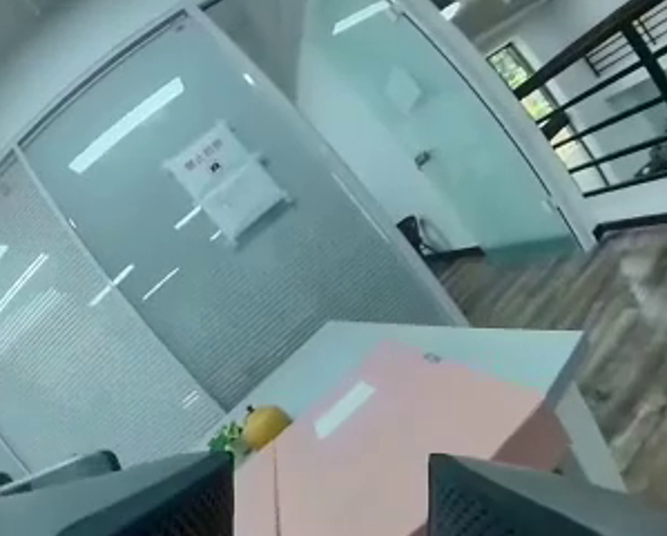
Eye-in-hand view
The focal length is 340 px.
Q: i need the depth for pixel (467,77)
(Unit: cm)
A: 168.2 cm
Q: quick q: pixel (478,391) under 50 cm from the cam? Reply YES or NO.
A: YES
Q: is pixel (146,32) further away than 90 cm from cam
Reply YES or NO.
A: YES
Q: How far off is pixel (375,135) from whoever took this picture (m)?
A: 2.806 m
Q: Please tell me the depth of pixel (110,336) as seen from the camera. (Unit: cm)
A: 133.1 cm
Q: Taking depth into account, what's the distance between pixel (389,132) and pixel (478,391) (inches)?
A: 106.5 in
